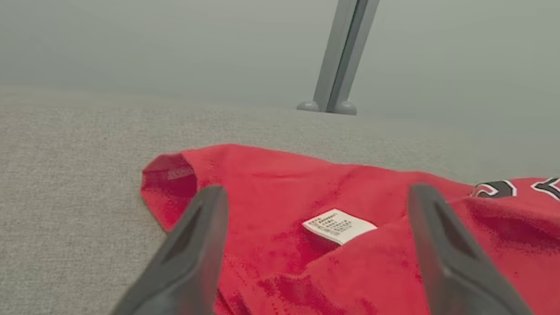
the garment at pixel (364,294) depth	199 millimeters
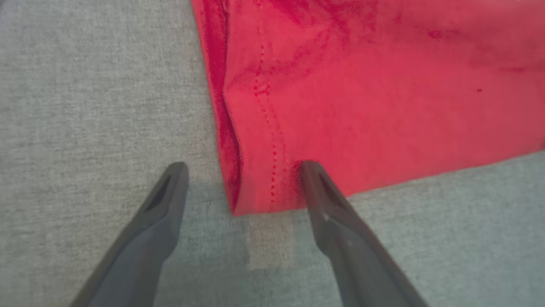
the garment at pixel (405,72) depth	126 millimeters
